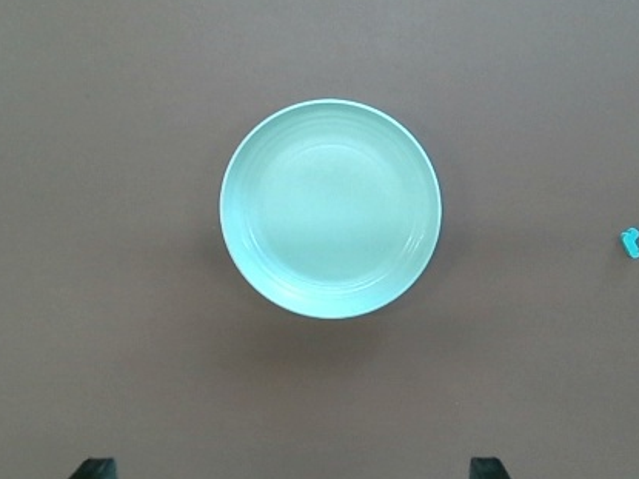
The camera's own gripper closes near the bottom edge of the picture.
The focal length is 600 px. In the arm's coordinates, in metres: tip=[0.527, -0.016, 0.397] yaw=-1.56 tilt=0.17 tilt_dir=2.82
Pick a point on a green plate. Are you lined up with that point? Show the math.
Green plate: pixel (328, 207)
Where the gripper would land: (346, 204)
Offset right in the image ≈ -0.016 m
Offset up in the image ≈ -0.002 m
Image right, in the arm's axes = (cos(yaw), sin(yaw)) = (cos(-1.56), sin(-1.56)) = (0.011, -1.000)
Image up, in the arm's axes = (-sin(yaw), cos(yaw)) = (1.000, 0.011)
Move = offset right × image right + offset up × image up = -0.016 × (0.011, -1.000) + (-0.002) × (1.000, 0.011) = (-0.002, 0.016) m
Target = tip + move = (0.527, -0.016) + (-0.002, 0.016) = (0.525, 0.000) m
Distance to move = √((-0.002)² + 0.016²) = 0.016 m
Lined up (within 0.02 m)? 0.016 < 0.02, so yes
